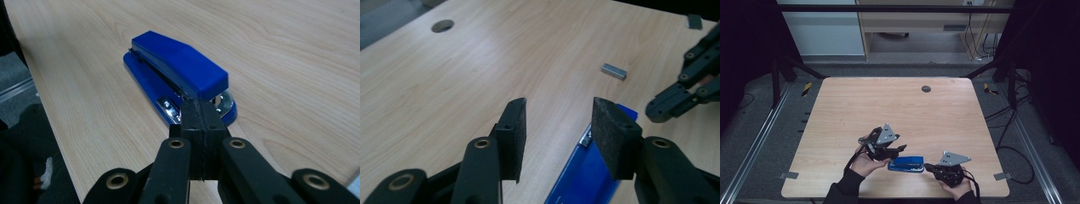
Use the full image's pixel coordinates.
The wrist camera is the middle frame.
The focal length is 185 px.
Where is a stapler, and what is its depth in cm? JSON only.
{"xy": [589, 174], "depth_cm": 16.8}
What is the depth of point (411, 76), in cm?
31.2
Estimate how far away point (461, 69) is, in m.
0.313
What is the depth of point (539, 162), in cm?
21.3
